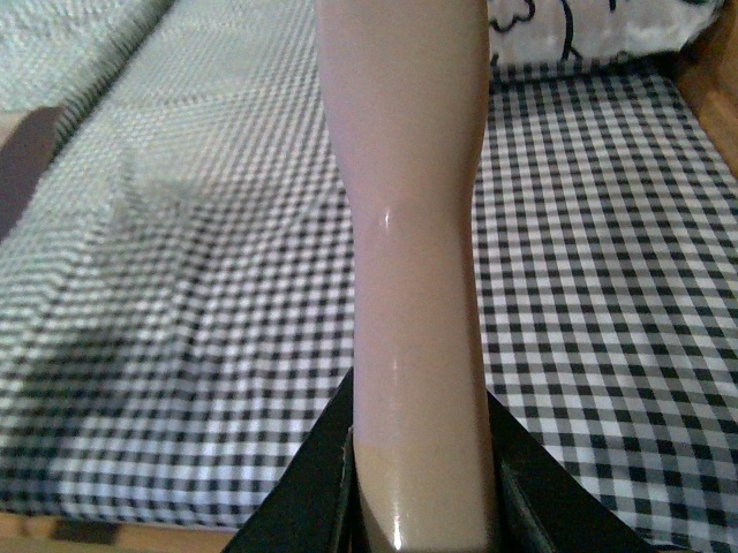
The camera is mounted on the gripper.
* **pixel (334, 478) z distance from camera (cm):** 6.8
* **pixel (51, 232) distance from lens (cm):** 65.9
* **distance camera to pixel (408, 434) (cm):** 7.2
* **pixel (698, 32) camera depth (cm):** 47.0
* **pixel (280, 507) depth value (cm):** 6.3
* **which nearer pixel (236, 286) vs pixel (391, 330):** pixel (391, 330)
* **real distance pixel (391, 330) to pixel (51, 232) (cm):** 74.8
